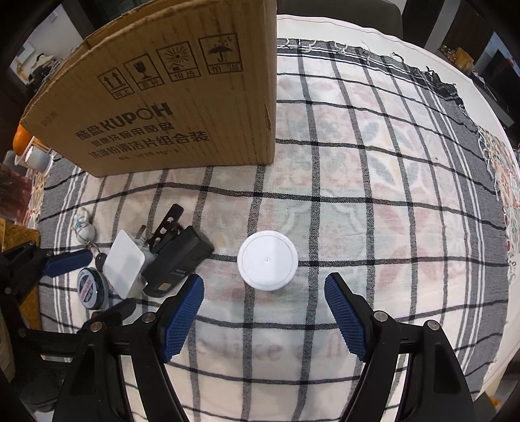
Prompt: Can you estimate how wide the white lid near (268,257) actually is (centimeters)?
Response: 3.9

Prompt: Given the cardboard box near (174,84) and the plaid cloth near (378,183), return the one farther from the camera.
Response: plaid cloth

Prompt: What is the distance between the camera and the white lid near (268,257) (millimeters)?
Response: 128

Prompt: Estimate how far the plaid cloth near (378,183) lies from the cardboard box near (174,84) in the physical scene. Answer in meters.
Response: 0.191

